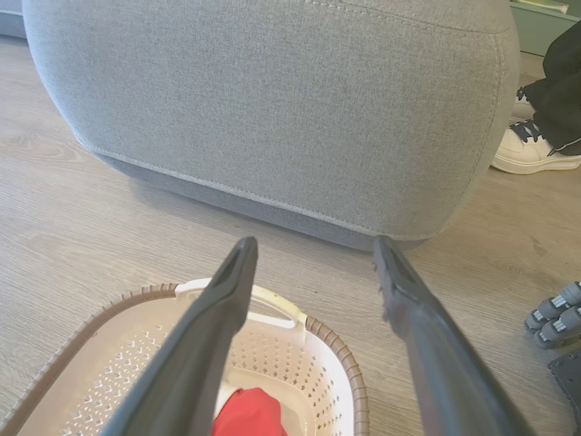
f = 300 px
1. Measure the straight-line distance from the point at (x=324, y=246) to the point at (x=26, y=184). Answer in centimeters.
About 55.0 cm.
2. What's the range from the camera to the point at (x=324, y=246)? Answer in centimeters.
It's roughly 48.1 cm from the lens.
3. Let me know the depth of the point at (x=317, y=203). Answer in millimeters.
348 mm, roughly.
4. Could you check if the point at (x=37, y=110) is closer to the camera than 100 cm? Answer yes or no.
yes
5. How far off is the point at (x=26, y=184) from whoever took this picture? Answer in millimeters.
Depth: 570 mm.
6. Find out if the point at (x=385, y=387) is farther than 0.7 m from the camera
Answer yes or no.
no
